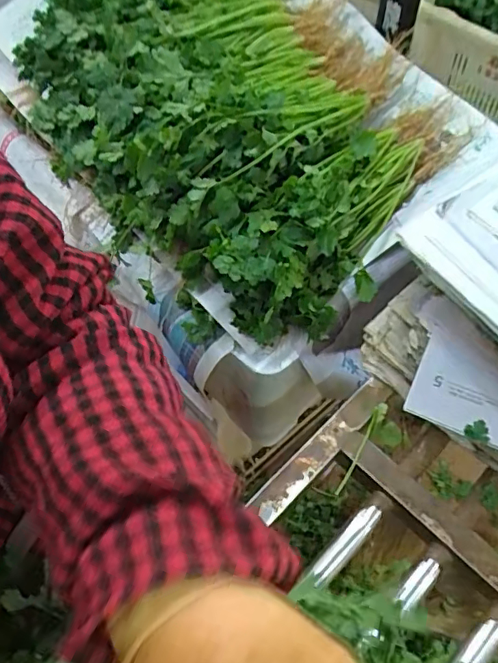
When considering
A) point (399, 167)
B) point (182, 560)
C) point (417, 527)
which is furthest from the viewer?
point (399, 167)

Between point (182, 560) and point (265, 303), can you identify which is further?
point (265, 303)

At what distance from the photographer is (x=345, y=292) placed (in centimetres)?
55.0

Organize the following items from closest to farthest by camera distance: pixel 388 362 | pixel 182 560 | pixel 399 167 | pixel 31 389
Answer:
pixel 182 560
pixel 31 389
pixel 388 362
pixel 399 167

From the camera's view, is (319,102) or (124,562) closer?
(124,562)

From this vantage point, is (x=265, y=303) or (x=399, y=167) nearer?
(x=265, y=303)

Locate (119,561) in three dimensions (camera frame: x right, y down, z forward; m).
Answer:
(-0.050, 0.089, 0.205)

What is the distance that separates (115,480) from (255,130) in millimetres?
343

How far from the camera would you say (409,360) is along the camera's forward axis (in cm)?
47.1

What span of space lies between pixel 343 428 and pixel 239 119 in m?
0.29

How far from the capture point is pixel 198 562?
19.7 cm

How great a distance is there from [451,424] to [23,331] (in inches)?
13.27

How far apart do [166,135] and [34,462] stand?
0.989 feet

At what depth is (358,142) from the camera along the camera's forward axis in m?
0.52

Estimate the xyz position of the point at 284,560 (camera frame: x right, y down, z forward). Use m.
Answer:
(0.015, 0.097, 0.226)

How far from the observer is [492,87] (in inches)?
37.39

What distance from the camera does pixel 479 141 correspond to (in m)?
0.59

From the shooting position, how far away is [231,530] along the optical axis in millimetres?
212

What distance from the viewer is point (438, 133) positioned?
0.59 m

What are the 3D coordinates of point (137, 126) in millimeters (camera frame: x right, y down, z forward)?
(-106, -194, 495)

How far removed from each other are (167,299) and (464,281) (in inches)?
11.56

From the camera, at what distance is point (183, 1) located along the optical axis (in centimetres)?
55.6

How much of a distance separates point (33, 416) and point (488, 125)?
22.30 inches
